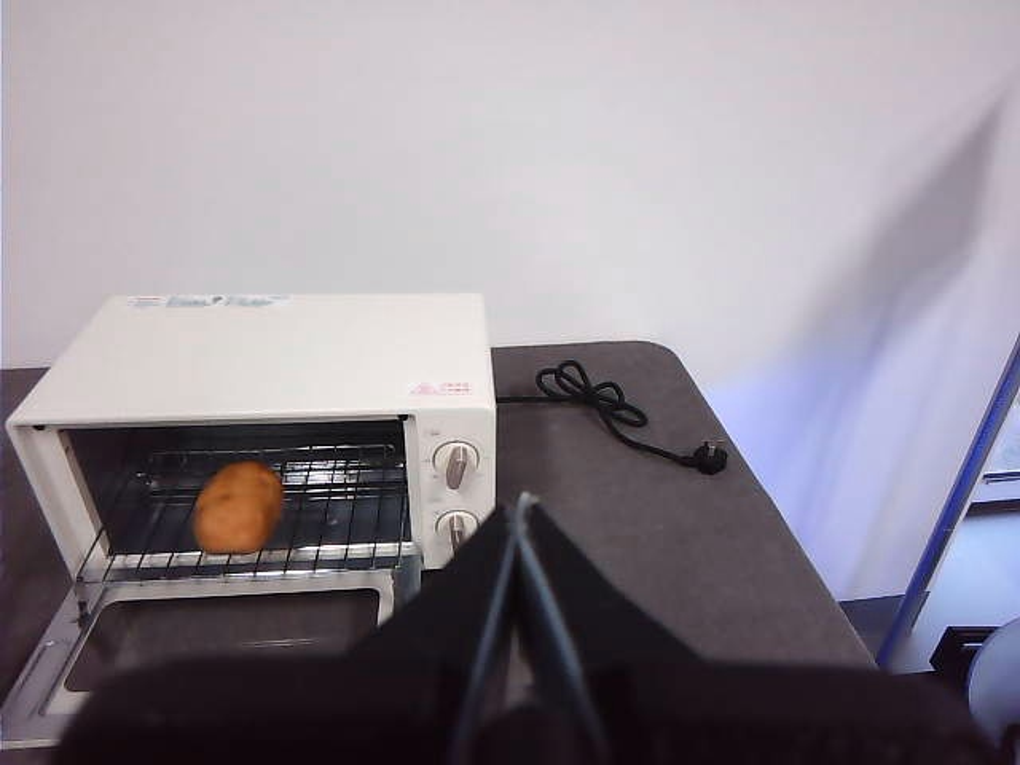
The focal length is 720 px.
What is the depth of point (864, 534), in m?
1.441
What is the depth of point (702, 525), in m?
0.760
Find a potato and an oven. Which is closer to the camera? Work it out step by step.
Potato: at (239, 507), depth ~ 56.4 cm
Oven: at (271, 341), depth ~ 63.7 cm
Comparison: 56.4 < 63.7
Closer: potato
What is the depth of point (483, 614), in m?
0.089
